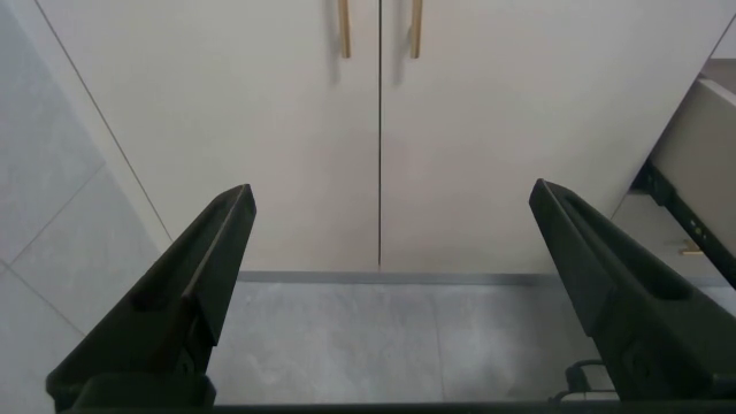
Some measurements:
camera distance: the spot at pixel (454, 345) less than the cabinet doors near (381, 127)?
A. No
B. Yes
A. No
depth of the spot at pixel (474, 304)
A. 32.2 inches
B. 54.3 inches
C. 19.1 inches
A. 32.2 inches
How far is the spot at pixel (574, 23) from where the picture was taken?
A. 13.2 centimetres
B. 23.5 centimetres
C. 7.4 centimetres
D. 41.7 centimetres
D. 41.7 centimetres
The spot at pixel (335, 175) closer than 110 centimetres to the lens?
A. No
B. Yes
B. Yes
